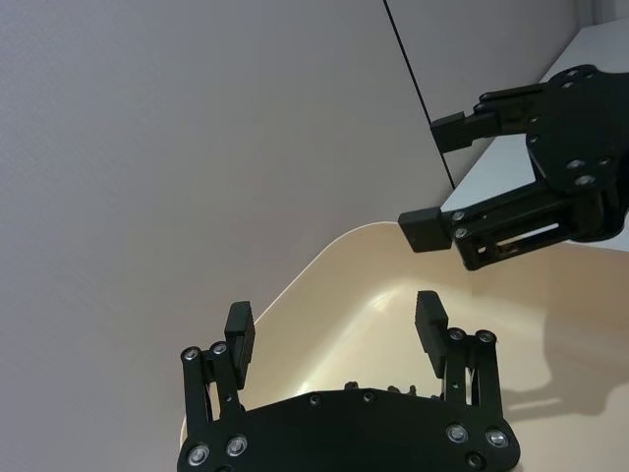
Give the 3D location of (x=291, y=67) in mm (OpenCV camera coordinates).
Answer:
(-17, -129, 293)

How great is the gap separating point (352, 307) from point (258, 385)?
108mm

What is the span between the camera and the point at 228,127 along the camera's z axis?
26.7 cm

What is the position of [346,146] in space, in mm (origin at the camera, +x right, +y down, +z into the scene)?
(30, -83, 349)

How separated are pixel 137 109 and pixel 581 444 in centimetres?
32.3

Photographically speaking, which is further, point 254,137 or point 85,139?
point 254,137

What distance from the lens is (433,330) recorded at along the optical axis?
0.163m

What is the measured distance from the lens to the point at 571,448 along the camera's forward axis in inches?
8.67

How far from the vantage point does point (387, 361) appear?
1.007 ft

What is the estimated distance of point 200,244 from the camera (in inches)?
10.62

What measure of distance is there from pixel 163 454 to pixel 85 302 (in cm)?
13.3

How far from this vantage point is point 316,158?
0.328m

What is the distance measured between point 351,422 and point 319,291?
0.708 feet

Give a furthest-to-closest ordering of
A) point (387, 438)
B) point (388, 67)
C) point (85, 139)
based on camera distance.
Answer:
1. point (388, 67)
2. point (85, 139)
3. point (387, 438)

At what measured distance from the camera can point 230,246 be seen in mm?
287

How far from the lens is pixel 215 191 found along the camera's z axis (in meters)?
0.270

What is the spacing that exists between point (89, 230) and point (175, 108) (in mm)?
90

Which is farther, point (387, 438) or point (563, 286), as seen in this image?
point (563, 286)

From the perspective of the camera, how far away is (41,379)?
21.8cm

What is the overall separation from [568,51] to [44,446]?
2.760 ft

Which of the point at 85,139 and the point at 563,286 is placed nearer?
the point at 85,139

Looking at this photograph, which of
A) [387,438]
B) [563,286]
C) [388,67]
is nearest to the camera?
[387,438]

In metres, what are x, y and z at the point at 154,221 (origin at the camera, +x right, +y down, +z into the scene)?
(-0.101, -0.010, 0.245)
